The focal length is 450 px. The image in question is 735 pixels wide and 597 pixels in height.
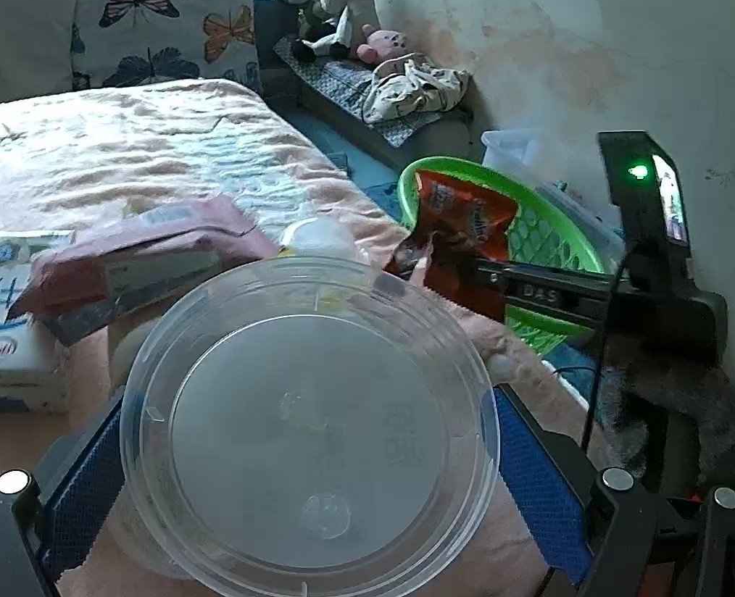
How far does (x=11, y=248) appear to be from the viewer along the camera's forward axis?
203 mm

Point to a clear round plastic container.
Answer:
[304, 419]

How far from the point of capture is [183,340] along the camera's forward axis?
0.352 feet

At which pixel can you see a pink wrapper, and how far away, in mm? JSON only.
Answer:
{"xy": [151, 254], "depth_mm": 179}

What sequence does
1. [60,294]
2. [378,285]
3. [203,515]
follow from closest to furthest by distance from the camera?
[203,515] → [378,285] → [60,294]

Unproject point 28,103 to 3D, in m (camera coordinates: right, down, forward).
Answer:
(-0.424, -0.244, 0.404)

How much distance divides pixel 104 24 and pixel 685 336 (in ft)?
4.151

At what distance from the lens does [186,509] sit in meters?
0.093

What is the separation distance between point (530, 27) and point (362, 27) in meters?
0.531

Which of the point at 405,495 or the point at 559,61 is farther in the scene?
the point at 559,61

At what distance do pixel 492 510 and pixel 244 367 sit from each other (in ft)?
0.642

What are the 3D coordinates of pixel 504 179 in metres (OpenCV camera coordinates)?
(0.185, -0.153, 0.556)

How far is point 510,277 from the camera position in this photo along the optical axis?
0.755ft

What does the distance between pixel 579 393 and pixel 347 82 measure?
3.360 feet

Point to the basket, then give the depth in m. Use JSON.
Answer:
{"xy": [551, 239], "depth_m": 0.551}

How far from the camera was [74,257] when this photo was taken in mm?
162

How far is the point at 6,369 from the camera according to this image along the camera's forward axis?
15.7 cm

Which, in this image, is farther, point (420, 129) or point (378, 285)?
point (420, 129)

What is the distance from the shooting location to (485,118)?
1.155 meters

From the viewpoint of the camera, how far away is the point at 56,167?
1.094 feet
